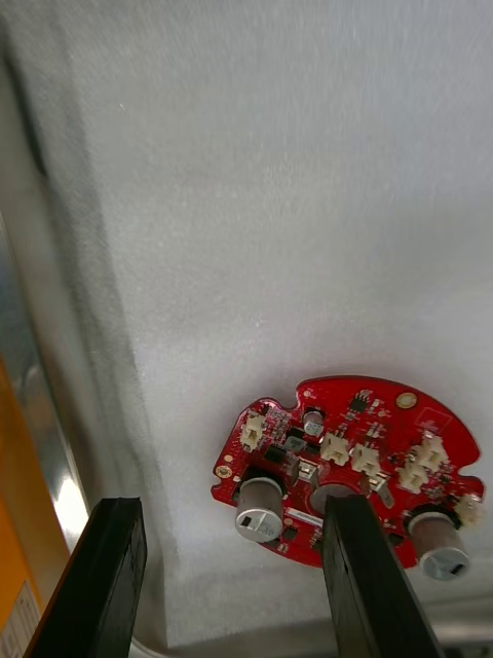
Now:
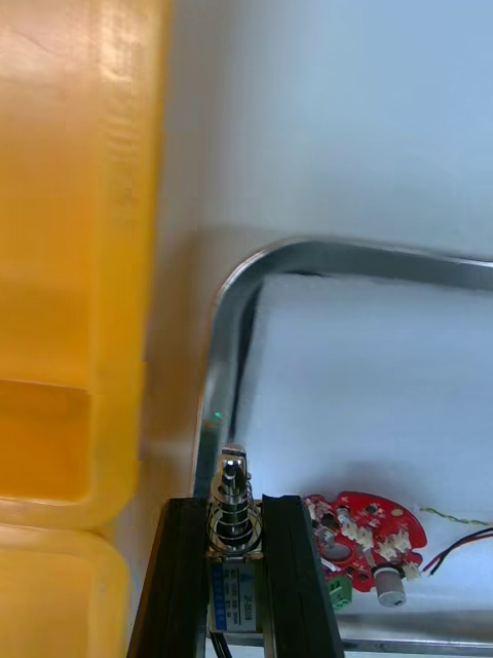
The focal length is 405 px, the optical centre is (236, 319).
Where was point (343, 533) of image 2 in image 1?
[324, 456]
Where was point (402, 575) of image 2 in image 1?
[456, 522]
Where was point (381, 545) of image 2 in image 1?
[401, 471]
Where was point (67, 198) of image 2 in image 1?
out of view
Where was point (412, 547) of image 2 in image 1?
[455, 464]
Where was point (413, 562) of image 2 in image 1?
[469, 495]
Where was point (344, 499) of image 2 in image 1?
[308, 394]
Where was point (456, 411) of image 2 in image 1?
[464, 196]
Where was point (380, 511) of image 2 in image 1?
[377, 404]
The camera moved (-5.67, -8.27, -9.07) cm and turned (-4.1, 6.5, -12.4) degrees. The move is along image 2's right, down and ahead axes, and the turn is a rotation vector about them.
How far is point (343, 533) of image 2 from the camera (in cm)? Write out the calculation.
Same point in image 1: (324, 456)
Lens distortion: small
Corrected for the turn = (324, 456) rotated by (4.1, -6.5, 12.4) degrees = (249, 433)
Parallax in y = 433 − 533 = -100 px
Pixels from centre = 433 − 319 = 114 px
Depth = (focal length × move down − pixels from centre × move ahead) ÷ parallax = (405 × (-8.27) − 114 × (-9.07)) ÷ (-100) = (-3349.35 − (-1033.98)) ÷ (-100) = -2315.37 ÷ (-100) = 23.2 cm
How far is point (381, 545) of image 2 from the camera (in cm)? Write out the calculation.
Same point in image 1: (401, 471)
Lens distortion: small
Corrected for the turn = (401, 471) rotated by (4.1, -6.5, 12.4) degrees = (316, 459)
Parallax in y = 459 − 545 = -86 px
Pixels from centre = 459 − 319 = 140 px
Depth = (focal length × move down − pixels from centre × move ahead) ÷ parallax = (405 × (-8.27) − 140 × (-9.07)) ÷ (-86) = (-3349.35 − (-1269.8)) ÷ (-86) = -2079.55 ÷ (-86) = 24.2 cm
